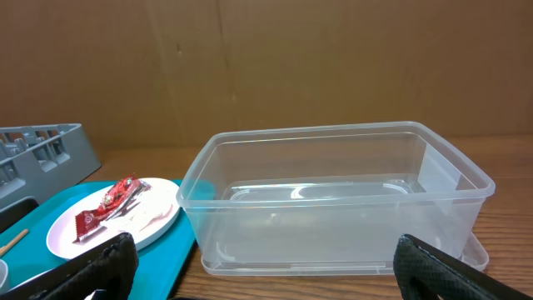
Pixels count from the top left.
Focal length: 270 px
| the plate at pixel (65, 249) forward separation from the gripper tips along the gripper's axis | 0.195 m. |
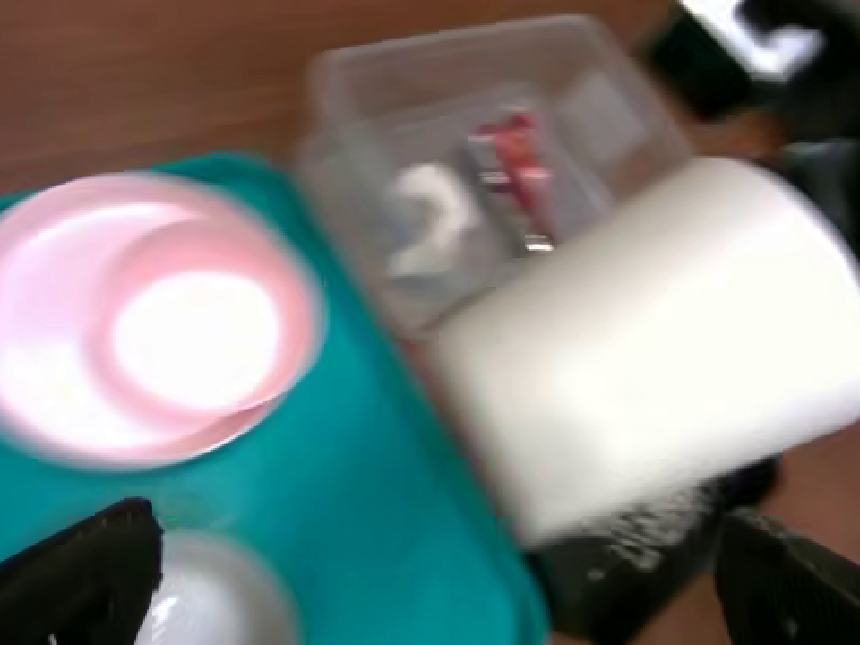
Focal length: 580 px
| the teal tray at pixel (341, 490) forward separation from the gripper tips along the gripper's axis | 0.212 m. |
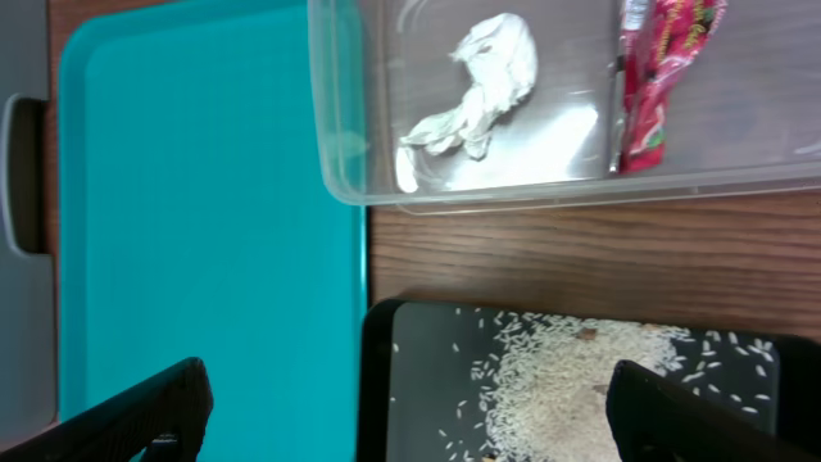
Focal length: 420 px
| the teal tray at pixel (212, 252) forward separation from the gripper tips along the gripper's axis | 0.247 m. |
